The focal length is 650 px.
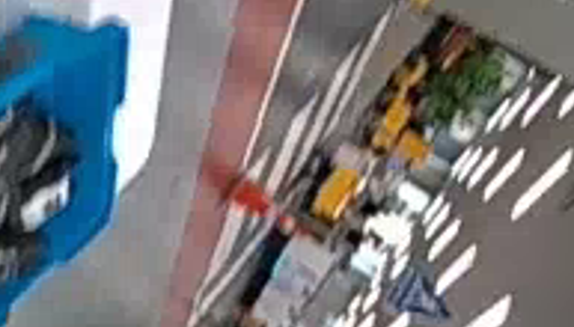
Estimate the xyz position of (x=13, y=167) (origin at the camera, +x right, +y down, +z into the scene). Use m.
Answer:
(-0.240, 0.004, 0.540)

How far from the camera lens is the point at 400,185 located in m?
10.219

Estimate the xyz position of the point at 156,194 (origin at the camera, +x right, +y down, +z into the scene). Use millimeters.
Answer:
(-801, 189, 3856)

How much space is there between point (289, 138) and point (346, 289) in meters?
4.025

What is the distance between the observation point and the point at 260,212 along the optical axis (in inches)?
207.08

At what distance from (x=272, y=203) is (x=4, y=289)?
4597mm

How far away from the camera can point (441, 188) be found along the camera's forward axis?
10.285m

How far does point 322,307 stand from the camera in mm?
9564

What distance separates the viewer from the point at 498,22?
2526mm

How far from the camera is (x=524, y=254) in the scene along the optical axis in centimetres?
627.4

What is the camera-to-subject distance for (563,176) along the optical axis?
6616 mm

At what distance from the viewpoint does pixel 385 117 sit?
10.033m

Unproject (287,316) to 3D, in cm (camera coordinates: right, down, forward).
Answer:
(-3.2, 216.0, 922.5)

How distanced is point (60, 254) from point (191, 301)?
6.093 m

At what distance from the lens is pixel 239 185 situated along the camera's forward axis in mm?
5190

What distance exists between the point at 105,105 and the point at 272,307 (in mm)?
8914

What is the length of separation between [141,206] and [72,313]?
790mm

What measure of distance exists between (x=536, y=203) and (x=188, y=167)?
4095 mm

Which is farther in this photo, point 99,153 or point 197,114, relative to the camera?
point 197,114
